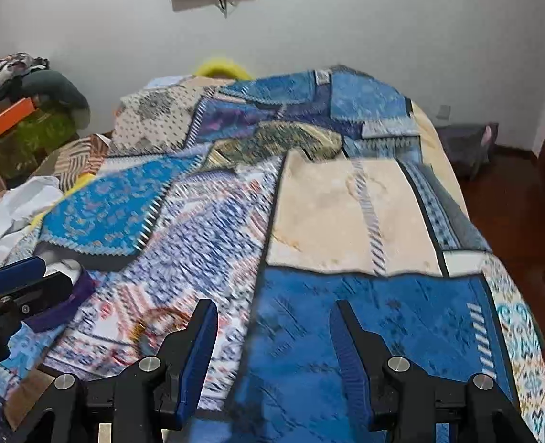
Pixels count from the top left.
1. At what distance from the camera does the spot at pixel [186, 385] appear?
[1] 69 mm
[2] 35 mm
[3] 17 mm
[1]
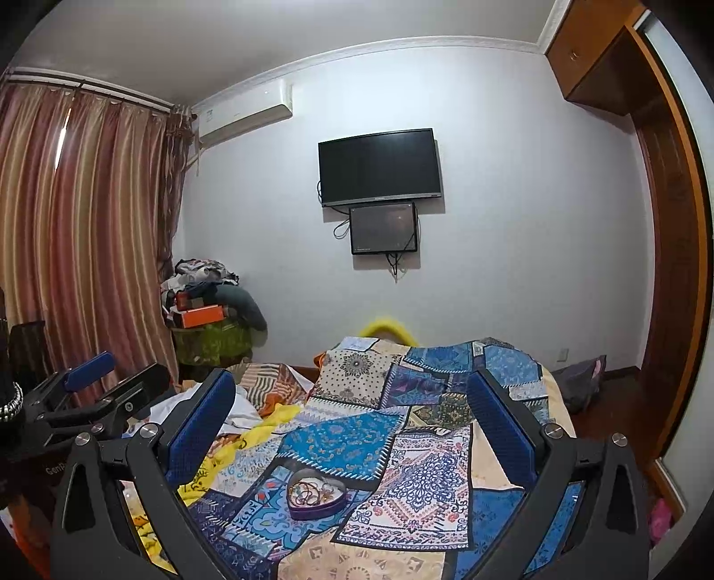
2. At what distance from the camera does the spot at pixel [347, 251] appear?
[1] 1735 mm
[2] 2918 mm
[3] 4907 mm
[1]
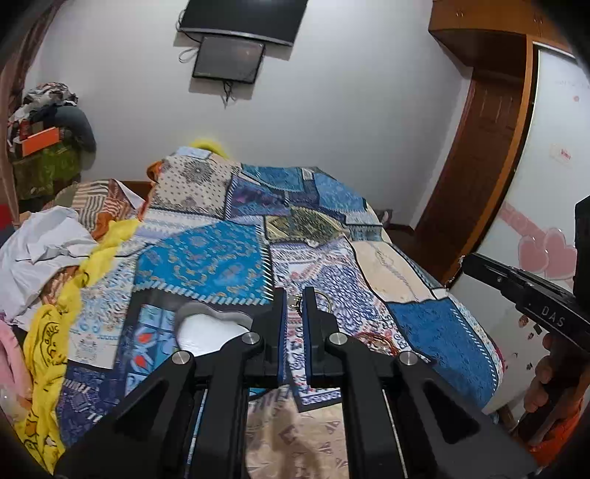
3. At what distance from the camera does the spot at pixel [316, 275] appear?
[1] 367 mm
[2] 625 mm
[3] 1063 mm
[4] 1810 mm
[1]
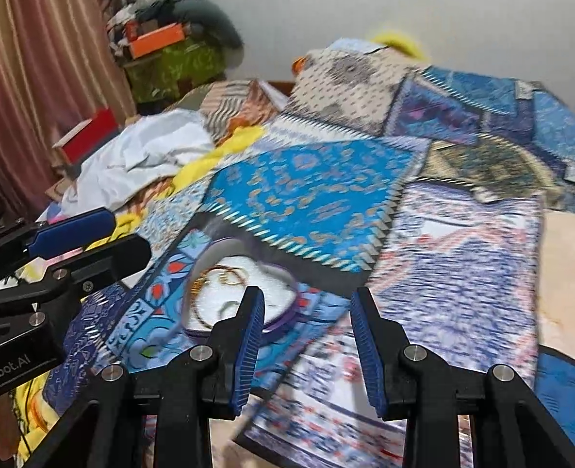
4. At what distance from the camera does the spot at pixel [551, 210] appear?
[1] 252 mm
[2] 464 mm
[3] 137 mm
[1]
